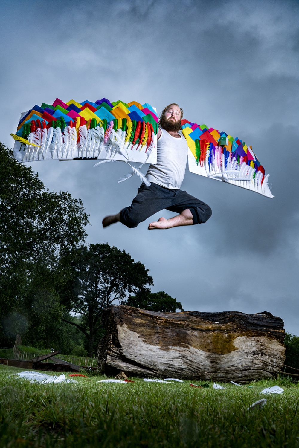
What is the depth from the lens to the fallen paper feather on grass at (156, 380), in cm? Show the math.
Edges: (143, 380), (170, 382)
Physical size across the line of sight ≈ 39.7 cm
Size in the image = √((170 - 143)² + (382 - 380)²) = 27 px
Focal length ≈ 280 px
Depth = focal length · physical size / size in the image = 280 · 39.7 / 27 = 411.7 cm
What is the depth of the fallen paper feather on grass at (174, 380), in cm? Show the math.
Edges: (164, 379), (182, 380)
Physical size across the line of sight ≈ 30.1 cm
Size in the image = √((182 - 164)² + (380 - 379)²) = 18 px
Depth = focal length · physical size / size in the image = 280 · 30.1 / 18 = 468.2 cm
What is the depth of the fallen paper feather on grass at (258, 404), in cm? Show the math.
Edges: (248, 409), (266, 400)
Physical size across the line of sight ≈ 11.6 cm
Size in the image = √((266 - 248)² + (409 - 400)²) = 20 px
Depth = focal length · physical size / size in the image = 280 · 11.6 / 20 = 162.4 cm
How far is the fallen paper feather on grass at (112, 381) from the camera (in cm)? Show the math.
Edges: (97, 382), (126, 383)
Physical size across the line of sight ≈ 36.8 cm
Size in the image = √((126 - 97)² + (383 - 382)²) = 29 px
Depth = focal length · physical size / size in the image = 280 · 36.8 / 29 = 355.3 cm
